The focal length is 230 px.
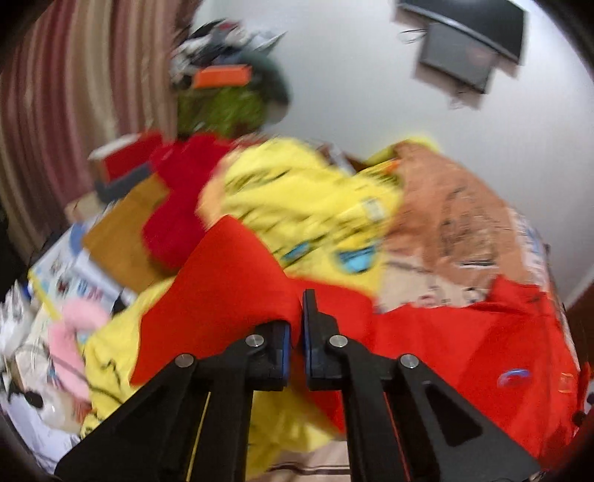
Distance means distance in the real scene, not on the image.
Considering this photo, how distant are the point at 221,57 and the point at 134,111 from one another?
0.55 metres

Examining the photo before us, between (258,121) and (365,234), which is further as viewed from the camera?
(258,121)

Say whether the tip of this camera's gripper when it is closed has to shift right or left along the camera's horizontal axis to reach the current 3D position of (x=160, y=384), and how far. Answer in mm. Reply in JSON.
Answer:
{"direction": "left", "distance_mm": 41}

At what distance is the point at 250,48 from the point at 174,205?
1.11 meters

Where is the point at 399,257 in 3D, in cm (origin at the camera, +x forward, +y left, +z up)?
(36.7, -18.1, -3.2)

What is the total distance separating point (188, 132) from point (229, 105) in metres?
0.34

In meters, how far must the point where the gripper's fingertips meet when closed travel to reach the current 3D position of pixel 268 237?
0.15

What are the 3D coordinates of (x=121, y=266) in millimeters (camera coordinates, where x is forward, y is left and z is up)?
(279, 274, -42)

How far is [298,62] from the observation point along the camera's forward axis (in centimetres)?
104.7

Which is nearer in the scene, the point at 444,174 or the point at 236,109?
the point at 444,174

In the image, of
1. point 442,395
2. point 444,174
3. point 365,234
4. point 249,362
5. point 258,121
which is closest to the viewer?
point 442,395

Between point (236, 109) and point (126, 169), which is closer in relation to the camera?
point (126, 169)

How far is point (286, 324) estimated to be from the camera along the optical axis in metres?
0.09

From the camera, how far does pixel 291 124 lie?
1330 mm

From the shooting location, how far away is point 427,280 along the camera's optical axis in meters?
0.36

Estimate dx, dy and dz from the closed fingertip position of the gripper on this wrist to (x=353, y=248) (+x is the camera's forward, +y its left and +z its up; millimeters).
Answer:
(107, -62, 25)

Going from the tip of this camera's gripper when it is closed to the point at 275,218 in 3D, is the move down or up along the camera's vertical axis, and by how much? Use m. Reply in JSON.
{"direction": "up", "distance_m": 0.059}

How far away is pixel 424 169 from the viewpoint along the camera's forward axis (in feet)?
1.26

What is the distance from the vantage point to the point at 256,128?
1311 millimetres

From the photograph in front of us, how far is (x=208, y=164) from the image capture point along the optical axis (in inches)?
11.76

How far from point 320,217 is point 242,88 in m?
1.08

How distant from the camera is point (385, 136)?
112.4 centimetres

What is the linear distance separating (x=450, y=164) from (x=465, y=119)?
0.76m

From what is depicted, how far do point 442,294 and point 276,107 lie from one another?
1.41 meters

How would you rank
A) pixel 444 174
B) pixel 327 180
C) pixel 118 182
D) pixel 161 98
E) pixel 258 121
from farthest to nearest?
pixel 258 121
pixel 161 98
pixel 118 182
pixel 444 174
pixel 327 180

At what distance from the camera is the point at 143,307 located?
0.751 feet

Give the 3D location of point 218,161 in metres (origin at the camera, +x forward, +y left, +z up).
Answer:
(0.304, 0.113, 0.114)
